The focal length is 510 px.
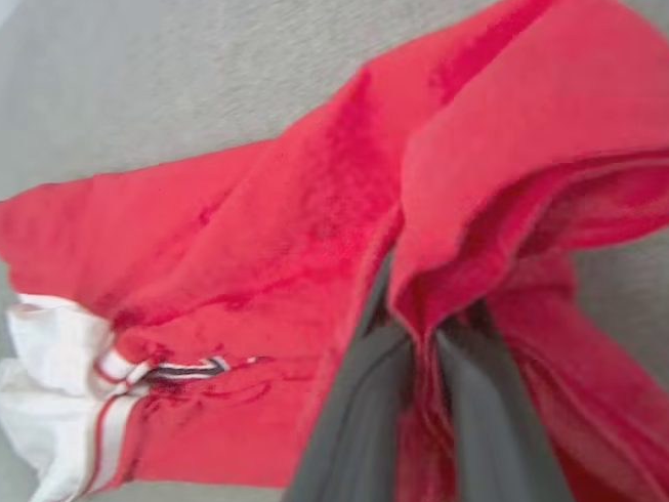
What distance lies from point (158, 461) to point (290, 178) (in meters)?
0.178

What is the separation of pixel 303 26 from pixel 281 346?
0.440 ft

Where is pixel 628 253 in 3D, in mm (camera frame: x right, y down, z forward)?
(82, 1, 129)

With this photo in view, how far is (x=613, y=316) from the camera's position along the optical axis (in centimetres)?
13.3

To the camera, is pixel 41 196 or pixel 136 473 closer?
pixel 136 473

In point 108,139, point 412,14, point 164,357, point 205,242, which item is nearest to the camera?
point 412,14

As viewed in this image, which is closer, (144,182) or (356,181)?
(356,181)

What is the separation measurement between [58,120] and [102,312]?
17.2cm

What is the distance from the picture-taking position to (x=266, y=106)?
0.224 metres

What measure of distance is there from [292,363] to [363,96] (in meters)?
0.111

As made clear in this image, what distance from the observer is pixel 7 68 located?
1.659ft

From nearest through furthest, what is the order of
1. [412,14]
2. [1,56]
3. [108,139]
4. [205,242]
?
[412,14]
[205,242]
[108,139]
[1,56]

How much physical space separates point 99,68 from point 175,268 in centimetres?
17.6

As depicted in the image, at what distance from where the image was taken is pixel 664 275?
0.123 metres

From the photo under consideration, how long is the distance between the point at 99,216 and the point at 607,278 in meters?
0.276

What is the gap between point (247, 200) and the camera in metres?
0.205

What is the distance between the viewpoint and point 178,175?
0.262m

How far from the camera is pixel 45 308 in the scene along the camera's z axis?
324 mm

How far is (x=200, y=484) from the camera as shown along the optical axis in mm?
275

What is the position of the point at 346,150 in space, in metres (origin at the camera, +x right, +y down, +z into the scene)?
(0.005, -0.036, 0.179)

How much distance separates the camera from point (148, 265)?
273 millimetres

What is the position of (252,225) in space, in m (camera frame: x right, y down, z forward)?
(-0.031, -0.010, 0.204)

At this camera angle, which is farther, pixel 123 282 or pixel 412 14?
pixel 123 282
